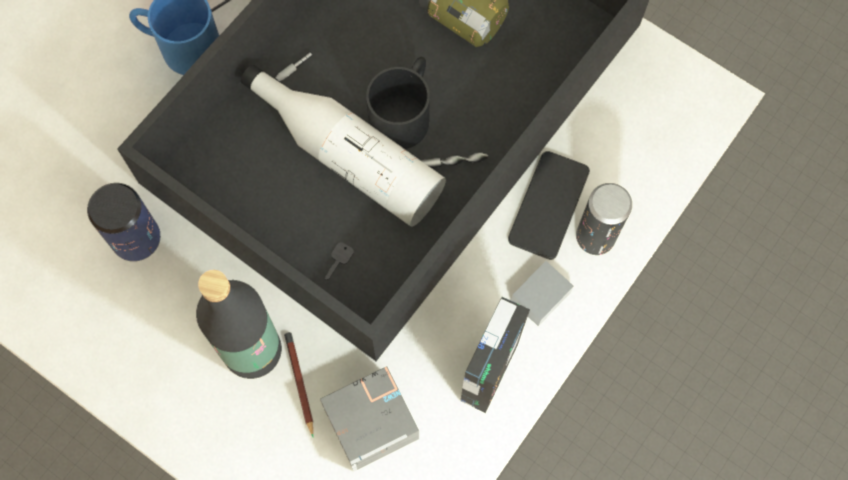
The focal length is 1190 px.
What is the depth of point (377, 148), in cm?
151.5
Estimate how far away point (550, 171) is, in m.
1.581
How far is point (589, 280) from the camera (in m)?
1.543
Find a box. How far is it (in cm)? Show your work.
Location: (493, 354)
Edges: (477, 346), (509, 362)
Span in the image = sqrt((509 - 477)**2 + (362 - 346)**2) = 36 px
True span ~ 4.0 cm
Distance from the camera = focal length * true span / span in the image = 1190 * 4.0 / 36 = 132.2 cm
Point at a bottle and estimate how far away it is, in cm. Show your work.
Location: (352, 148)
Edges: (244, 72), (432, 205)
Span in the image = sqrt((432 - 244)**2 + (205 - 72)**2) = 230 px
True span ~ 30.8 cm
Distance from the camera = focal length * true span / span in the image = 1190 * 30.8 / 230 = 159.4 cm
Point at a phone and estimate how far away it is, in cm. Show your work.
Location: (548, 205)
Edges: (530, 252), (566, 158)
Span in the image = sqrt((566 - 530)**2 + (252 - 158)**2) = 101 px
True span ~ 14.0 cm
Distance from the camera = focal length * true span / span in the image = 1190 * 14.0 / 101 = 165.0 cm
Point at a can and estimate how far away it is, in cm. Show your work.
Location: (124, 221)
Edges: (102, 236), (146, 207)
Span in the image = sqrt((146 - 102)**2 + (236 - 207)**2) = 53 px
True span ~ 6.3 cm
Distance from the camera = focal length * true span / span in the image = 1190 * 6.3 / 53 = 141.5 cm
